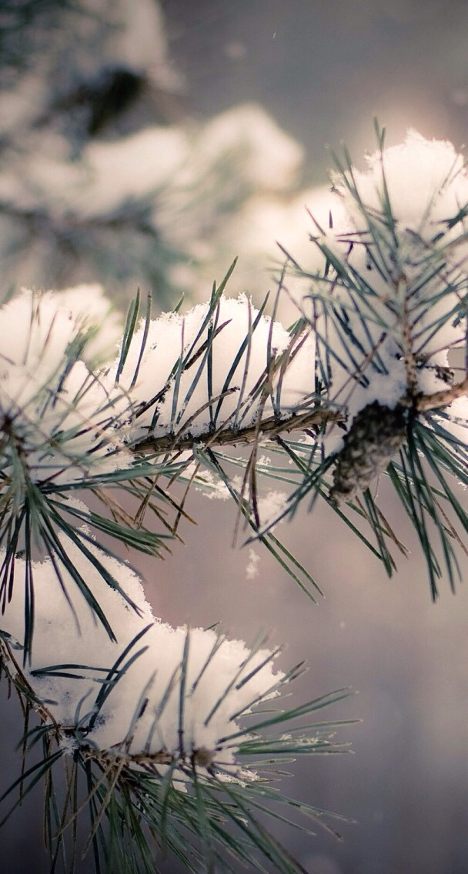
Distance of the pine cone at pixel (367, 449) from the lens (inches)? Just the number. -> 10.7
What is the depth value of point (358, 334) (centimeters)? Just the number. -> 29.2
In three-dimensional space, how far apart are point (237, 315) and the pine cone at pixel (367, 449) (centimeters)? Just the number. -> 13.6
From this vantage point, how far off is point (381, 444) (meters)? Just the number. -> 0.272
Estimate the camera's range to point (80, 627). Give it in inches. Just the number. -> 14.4
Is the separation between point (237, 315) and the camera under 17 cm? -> No
